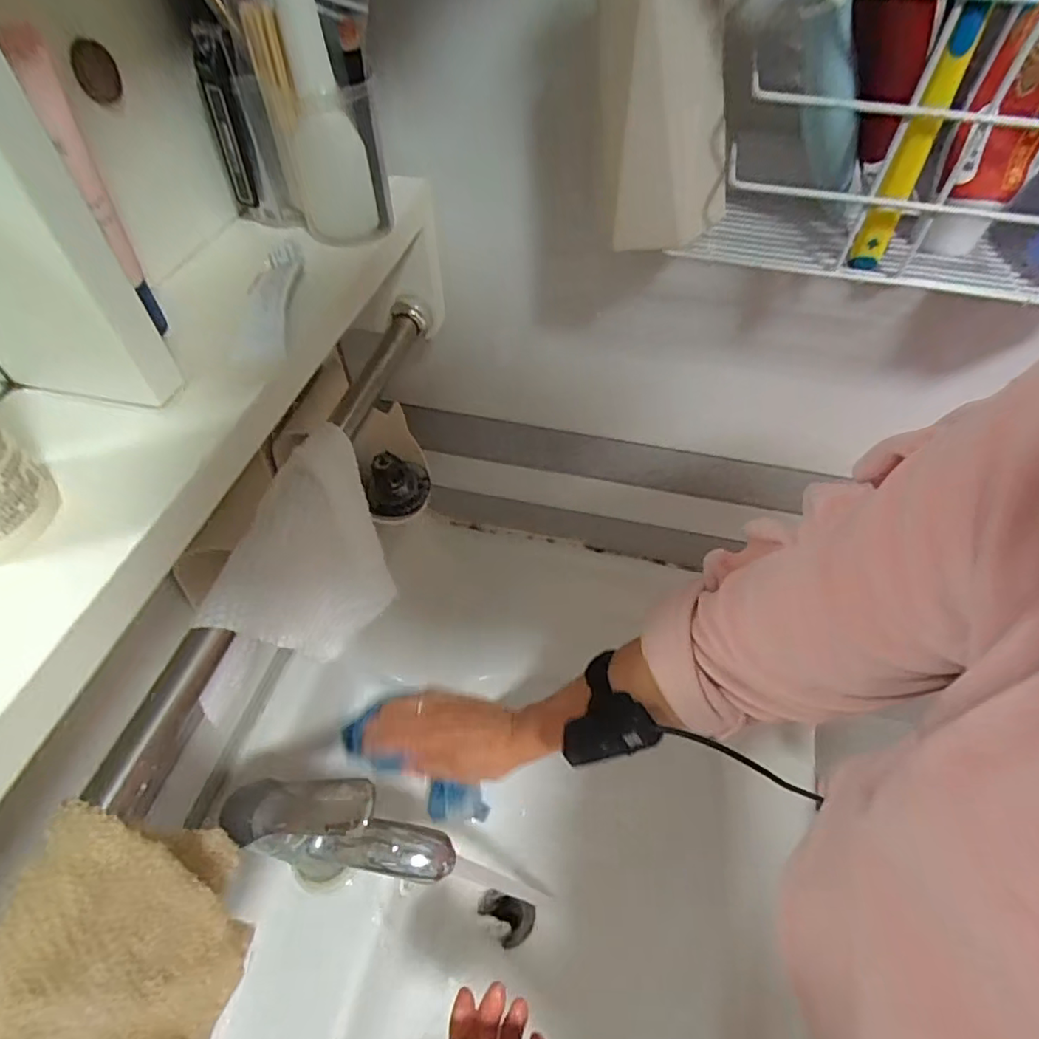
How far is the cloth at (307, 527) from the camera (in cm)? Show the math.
Edges: (330, 423), (209, 628)
Physical size ≈ 13.6 cm
Size in the image = √((330 − 209)² + (628 − 423)²) = 238 px
Focal length ≈ 570 px
Depth = focal length × physical size ÷ size in the image = 570 × 13.6 ÷ 238 = 32.6 cm
